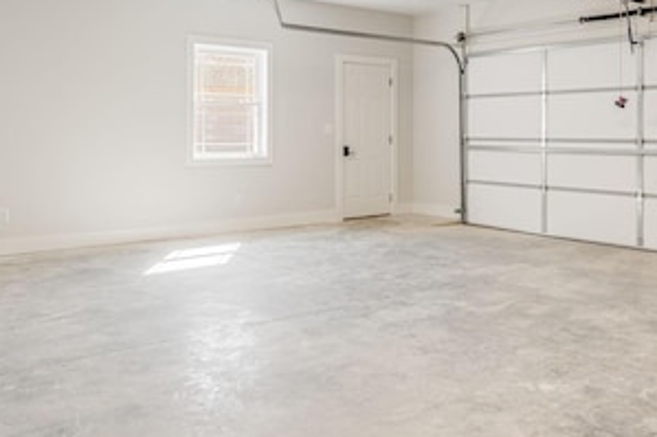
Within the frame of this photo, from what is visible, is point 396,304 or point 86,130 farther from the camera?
point 86,130

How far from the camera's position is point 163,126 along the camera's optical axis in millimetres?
7566

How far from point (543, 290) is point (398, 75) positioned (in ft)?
17.3

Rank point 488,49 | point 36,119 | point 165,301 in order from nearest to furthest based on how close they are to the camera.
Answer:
1. point 165,301
2. point 36,119
3. point 488,49

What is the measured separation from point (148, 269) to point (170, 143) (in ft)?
6.81

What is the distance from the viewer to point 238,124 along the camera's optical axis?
8.24 metres

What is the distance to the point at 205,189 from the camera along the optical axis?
7936 millimetres

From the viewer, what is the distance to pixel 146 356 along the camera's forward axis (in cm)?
372

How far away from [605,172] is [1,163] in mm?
6260

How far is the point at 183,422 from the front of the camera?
2.87m

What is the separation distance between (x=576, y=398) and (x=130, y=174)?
5.74 metres

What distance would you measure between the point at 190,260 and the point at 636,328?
4.09 metres

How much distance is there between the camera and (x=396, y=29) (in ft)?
30.3

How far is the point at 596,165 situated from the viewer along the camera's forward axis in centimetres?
696

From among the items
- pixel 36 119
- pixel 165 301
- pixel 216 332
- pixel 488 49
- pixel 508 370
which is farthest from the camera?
pixel 488 49

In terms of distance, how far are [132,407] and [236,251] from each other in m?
3.78

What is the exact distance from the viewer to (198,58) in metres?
7.85

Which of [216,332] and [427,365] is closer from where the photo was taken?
[427,365]

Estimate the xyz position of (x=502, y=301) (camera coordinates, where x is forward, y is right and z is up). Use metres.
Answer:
(4.57, 1.25, -0.58)

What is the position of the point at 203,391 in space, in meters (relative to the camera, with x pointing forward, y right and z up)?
(3.19, -0.55, -0.78)

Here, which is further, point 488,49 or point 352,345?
point 488,49

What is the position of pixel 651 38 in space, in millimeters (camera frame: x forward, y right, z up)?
(6267, 3424, 1901)

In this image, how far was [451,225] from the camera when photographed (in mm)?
8554
